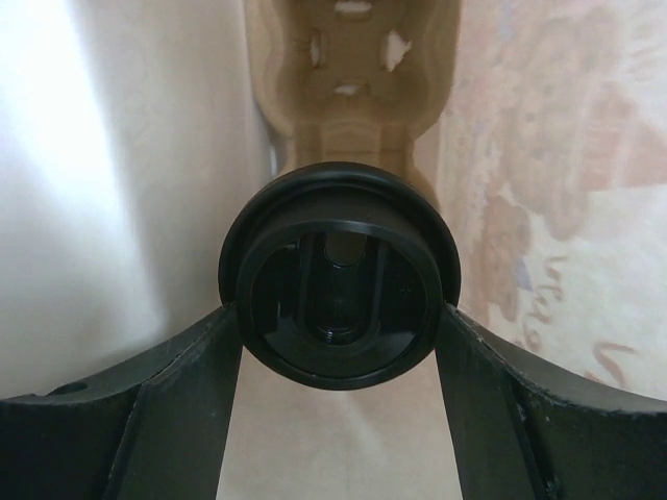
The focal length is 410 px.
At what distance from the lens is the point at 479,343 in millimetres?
100

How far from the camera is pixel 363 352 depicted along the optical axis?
5.69 inches

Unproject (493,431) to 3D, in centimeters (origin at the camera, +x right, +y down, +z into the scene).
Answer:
(3.2, 3.6, 8.5)

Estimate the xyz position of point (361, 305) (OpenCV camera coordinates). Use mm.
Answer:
(7, 17, 142)

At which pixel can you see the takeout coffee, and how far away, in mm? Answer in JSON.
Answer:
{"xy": [339, 304], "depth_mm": 143}

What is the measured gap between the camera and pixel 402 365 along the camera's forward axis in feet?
0.476

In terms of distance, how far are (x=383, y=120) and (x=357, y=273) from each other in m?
0.111

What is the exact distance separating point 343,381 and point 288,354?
0.073ft

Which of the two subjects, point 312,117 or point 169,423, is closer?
point 169,423

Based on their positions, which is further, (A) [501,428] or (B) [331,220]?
(B) [331,220]

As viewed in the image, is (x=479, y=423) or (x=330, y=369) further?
(x=330, y=369)

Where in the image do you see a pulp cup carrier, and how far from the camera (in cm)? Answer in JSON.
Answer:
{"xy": [349, 63], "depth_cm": 20.8}

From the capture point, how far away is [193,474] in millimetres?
92

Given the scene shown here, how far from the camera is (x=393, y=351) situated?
145mm

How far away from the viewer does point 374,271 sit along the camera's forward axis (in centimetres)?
13.5

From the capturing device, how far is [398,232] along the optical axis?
125 millimetres

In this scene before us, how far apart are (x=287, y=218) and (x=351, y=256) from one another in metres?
0.026

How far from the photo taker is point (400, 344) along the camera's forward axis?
0.144 m
